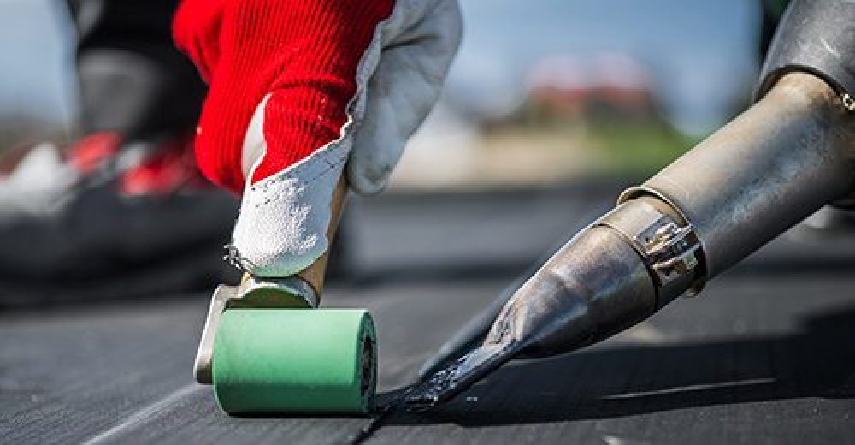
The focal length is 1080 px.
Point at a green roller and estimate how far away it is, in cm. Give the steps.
Pixel: (294, 361)
Edge pixels: (214, 361), (375, 361)
Size in pixels = 375 − 214 = 161 px
True size ≈ 4.0 cm
Distance = focal length × true size ÷ size in pixels = 1080 × 4.0 ÷ 161 = 26.8 cm
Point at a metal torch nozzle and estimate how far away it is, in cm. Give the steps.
Pixel: (585, 293)
Edge pixels: (411, 403), (688, 228)
Size in pixels = √((688 − 411)² + (403 − 228)²) = 328 px
True size ≈ 8.6 cm
Distance = focal length × true size ÷ size in pixels = 1080 × 8.6 ÷ 328 = 28.3 cm
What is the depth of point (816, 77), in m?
0.309
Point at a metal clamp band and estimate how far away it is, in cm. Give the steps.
Pixel: (660, 247)
Edge pixels: (621, 204), (698, 290)
Size in pixels = √((698 − 621)² + (290 − 204)²) = 115 px
True size ≈ 3.1 cm
Distance = focal length × true size ÷ size in pixels = 1080 × 3.1 ÷ 115 = 29.1 cm
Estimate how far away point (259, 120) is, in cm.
29.3
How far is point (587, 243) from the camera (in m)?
0.288
